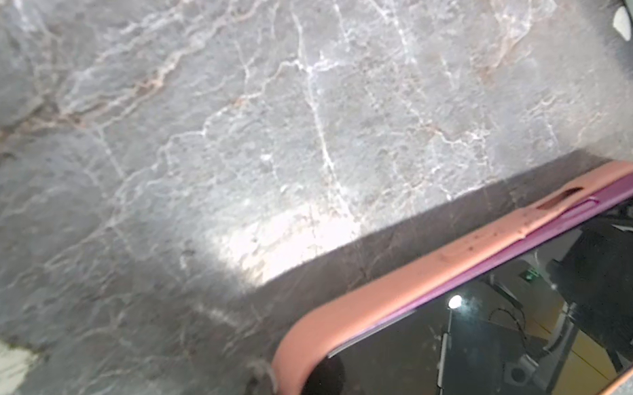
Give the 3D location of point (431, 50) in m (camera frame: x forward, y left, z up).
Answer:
(0.111, -0.029, 0.035)

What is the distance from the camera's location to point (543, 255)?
0.417ft

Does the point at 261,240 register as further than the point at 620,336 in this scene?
No

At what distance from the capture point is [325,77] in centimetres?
9.8

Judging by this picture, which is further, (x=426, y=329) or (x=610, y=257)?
(x=610, y=257)

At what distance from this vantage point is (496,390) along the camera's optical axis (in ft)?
0.423

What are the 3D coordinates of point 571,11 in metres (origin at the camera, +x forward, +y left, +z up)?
(0.135, -0.078, 0.054)

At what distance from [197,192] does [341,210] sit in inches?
1.37

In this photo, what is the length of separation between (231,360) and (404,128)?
2.52 inches

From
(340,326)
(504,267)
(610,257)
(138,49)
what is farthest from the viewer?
(610,257)

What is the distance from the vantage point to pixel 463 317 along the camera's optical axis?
116mm

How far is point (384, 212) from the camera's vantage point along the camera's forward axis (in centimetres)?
11.5

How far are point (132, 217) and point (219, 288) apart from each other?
2.3 centimetres

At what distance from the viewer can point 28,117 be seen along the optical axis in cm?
7.3

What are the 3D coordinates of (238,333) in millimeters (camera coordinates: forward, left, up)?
(102, 17, -27)

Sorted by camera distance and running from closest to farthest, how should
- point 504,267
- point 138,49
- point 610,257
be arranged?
1. point 138,49
2. point 504,267
3. point 610,257

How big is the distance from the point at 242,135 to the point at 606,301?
12.7 cm

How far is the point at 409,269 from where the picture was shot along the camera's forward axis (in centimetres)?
11.3

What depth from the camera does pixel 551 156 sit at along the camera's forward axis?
0.475 ft

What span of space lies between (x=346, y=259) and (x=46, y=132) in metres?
0.069

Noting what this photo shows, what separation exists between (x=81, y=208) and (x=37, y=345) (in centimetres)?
2.4

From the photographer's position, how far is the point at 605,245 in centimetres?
14.1
